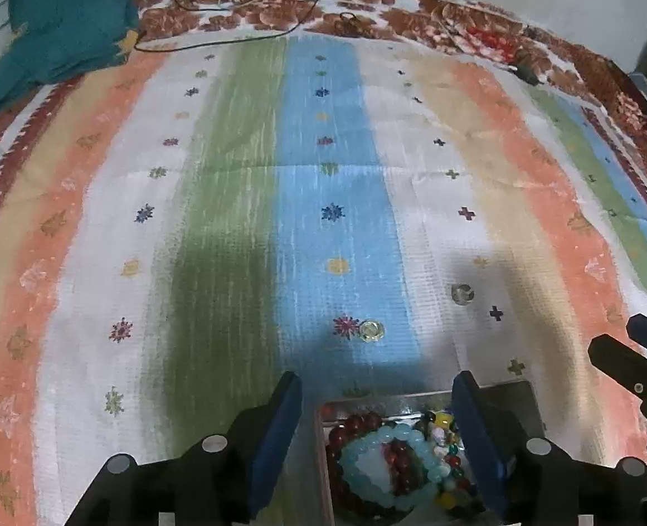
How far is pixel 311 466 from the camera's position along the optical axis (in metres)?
0.20

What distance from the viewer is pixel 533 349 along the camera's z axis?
10.46 inches

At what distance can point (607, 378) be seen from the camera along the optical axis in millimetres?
252

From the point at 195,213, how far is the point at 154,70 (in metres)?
0.37

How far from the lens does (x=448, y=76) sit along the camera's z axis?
0.55m

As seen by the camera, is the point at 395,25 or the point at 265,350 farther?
the point at 395,25

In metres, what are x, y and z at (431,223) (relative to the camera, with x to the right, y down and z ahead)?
(0.108, -0.042, 0.335)

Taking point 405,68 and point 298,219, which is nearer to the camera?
point 298,219

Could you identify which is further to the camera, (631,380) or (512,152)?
(512,152)

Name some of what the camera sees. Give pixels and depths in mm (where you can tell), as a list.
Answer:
- pale blue bracelet [370, 444]
- big striped cloth [237, 180]: 344 mm
- small shiny ring [371, 330]
- dark red bracelet [337, 447]

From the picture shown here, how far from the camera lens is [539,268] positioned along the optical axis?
322 millimetres

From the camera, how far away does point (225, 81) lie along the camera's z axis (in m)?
0.45

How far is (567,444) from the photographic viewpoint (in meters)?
0.21

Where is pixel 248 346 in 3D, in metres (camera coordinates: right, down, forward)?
(-0.058, 0.062, 0.250)

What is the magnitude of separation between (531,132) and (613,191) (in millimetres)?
202

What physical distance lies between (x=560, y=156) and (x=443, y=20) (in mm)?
497

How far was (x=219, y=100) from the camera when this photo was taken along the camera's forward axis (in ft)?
1.39

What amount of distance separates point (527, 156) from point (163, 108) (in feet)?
1.75
